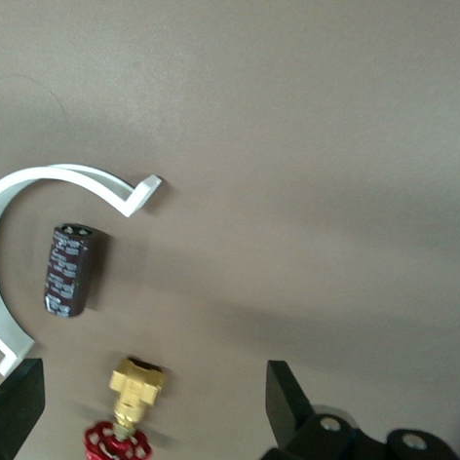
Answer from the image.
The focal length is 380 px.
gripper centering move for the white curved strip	22mm left and 80mm up
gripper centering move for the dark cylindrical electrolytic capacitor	58mm left and 51mm up
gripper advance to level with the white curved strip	81mm
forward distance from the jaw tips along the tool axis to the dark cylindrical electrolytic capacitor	88mm
